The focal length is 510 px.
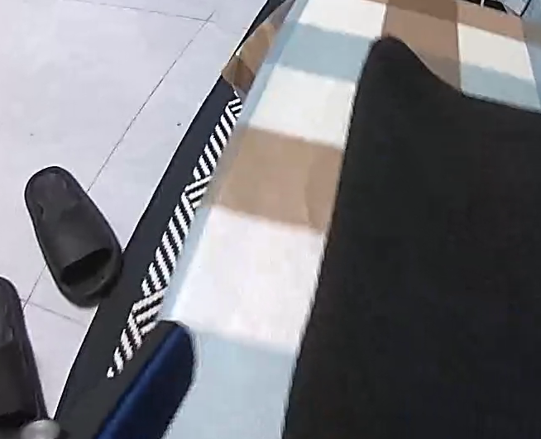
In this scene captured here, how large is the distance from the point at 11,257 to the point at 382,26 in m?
0.76

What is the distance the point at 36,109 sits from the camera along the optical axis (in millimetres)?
1106

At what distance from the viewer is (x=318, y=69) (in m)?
0.38

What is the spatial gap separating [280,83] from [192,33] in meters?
1.08

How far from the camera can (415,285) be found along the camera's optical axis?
22.8 centimetres

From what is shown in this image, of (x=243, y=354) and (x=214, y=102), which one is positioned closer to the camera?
(x=243, y=354)

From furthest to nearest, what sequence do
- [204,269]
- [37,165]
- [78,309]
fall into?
1. [37,165]
2. [78,309]
3. [204,269]

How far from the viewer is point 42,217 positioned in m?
0.87

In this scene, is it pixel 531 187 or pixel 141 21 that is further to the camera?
pixel 141 21

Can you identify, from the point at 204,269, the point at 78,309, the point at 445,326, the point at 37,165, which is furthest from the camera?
the point at 37,165

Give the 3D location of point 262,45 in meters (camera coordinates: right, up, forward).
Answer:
(-0.014, 0.197, 0.561)

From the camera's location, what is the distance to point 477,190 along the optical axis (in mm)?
277

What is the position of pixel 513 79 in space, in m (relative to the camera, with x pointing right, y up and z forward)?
(0.212, 0.124, 0.401)

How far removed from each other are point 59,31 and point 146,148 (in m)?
0.58

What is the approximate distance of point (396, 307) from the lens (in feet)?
0.72

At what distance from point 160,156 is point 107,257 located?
281 millimetres

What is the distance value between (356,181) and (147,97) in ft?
3.23

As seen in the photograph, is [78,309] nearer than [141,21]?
Yes

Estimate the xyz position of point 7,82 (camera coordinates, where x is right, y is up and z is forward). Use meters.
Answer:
(-0.700, 0.331, 1.164)

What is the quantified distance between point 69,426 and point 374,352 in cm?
15.2

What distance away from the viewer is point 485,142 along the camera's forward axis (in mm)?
306

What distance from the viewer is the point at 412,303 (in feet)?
0.73

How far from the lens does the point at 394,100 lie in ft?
1.07
